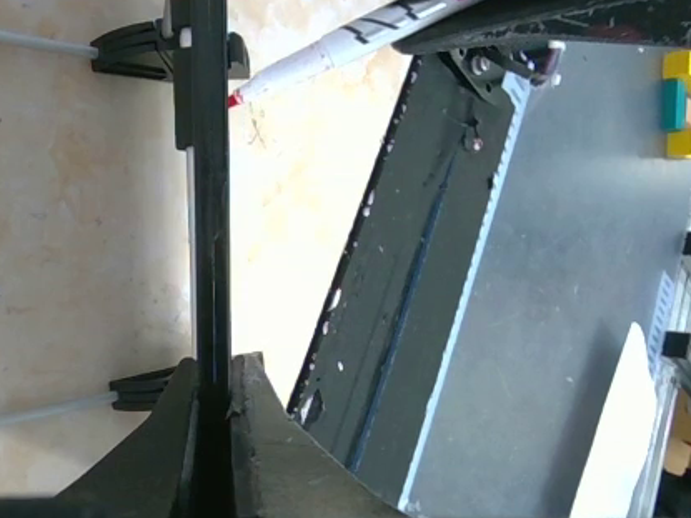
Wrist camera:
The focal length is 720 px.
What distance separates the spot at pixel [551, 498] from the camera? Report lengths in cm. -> 64.0 centimeters
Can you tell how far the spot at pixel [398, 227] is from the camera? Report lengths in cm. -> 46.5 centimeters
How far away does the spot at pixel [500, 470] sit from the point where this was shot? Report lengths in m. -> 0.569 meters
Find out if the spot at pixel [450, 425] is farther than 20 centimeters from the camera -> yes
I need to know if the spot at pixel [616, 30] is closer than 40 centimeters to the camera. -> yes
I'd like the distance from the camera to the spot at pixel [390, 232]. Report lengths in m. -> 0.459 meters
